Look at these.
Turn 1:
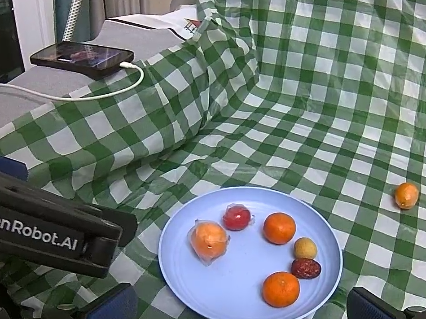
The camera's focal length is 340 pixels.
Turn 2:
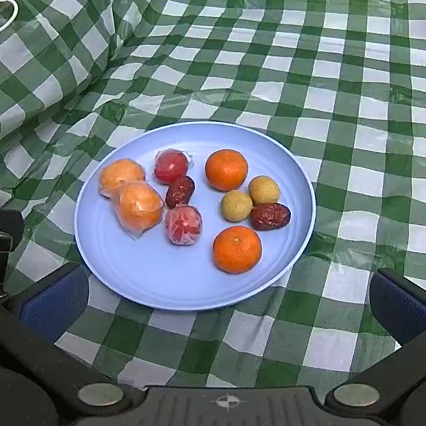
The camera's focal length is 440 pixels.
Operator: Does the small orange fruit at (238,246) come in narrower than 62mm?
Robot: Yes
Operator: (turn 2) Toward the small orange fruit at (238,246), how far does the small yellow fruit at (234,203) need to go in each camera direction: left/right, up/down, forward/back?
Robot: 2mm right; 28mm down; 36mm back
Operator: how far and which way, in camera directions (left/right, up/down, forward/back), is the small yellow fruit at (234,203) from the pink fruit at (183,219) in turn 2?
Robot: 40mm right; 11mm up; 17mm forward
